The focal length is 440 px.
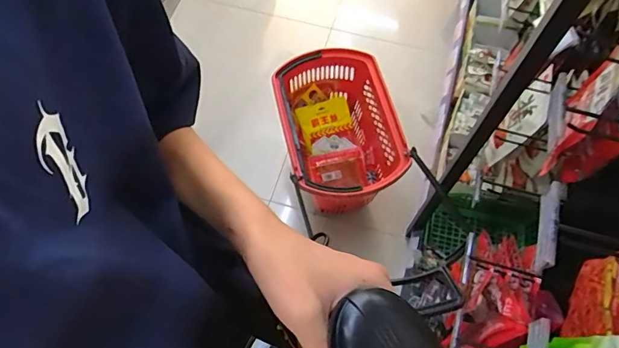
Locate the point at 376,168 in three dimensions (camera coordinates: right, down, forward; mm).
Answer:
(214, -16, 1412)

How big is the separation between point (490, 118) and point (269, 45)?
122.8cm

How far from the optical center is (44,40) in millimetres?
202

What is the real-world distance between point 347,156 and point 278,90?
0.330 metres

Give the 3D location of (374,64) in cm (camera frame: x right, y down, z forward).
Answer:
(19.7, -33.4, 133.6)

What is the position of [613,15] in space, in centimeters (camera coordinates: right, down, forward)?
(67.1, -35.1, 97.1)

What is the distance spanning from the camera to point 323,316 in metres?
0.269

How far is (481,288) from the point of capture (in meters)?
0.893

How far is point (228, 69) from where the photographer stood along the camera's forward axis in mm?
1997

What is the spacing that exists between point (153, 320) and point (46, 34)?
0.515 feet

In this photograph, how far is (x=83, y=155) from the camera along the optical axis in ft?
0.797

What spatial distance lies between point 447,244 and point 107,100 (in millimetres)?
1217

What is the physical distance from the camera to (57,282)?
0.603 ft

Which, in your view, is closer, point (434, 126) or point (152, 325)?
point (152, 325)

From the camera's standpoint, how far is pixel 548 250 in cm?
50.0

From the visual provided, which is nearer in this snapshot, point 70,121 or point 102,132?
point 70,121

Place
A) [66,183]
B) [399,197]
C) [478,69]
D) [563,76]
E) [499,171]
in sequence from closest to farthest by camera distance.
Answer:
[66,183] < [563,76] < [499,171] < [478,69] < [399,197]

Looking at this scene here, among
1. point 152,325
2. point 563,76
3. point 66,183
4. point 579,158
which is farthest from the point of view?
point 563,76

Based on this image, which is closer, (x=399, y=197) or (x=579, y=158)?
(x=579, y=158)

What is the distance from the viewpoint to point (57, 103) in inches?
8.40

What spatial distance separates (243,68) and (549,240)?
5.507 feet

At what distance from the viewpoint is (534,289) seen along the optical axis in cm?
86.6

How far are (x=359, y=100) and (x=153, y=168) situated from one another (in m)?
1.153
